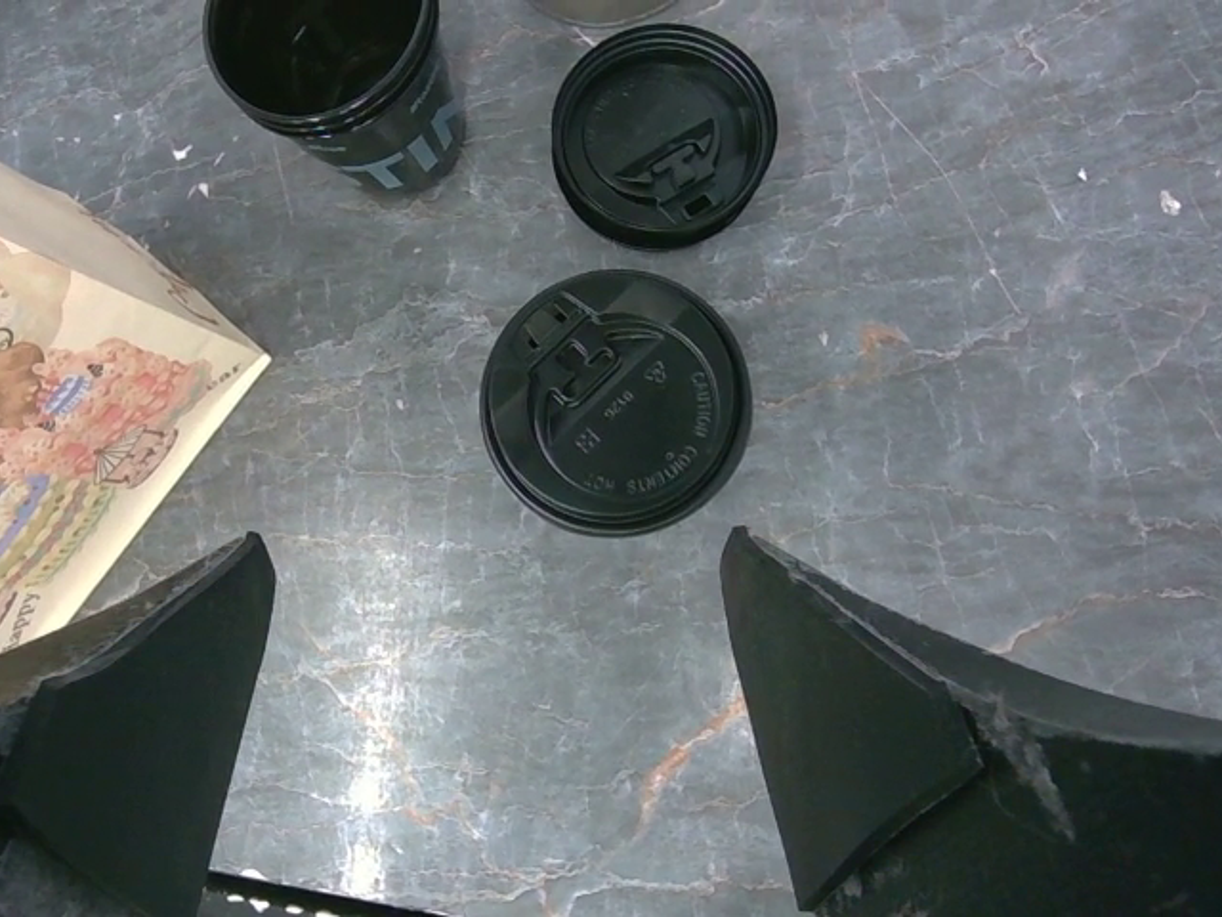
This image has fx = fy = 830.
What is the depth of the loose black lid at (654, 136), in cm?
34.1
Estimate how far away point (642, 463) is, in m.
0.262
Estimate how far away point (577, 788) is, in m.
0.354
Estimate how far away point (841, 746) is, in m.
0.099
